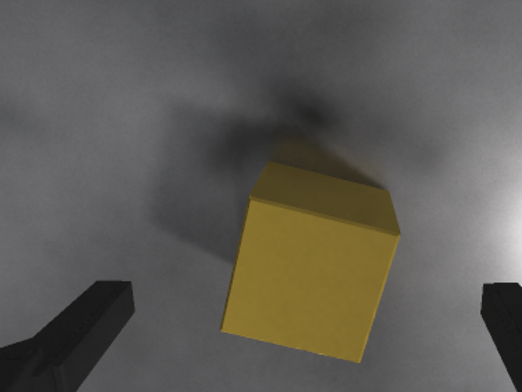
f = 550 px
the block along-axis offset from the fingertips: 0.9 inches
